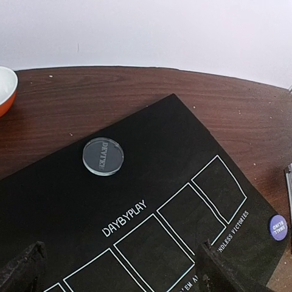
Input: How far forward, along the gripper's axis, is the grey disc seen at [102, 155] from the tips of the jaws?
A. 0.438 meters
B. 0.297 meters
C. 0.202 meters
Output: C.
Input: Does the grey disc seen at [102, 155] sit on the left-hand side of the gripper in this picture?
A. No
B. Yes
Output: B.
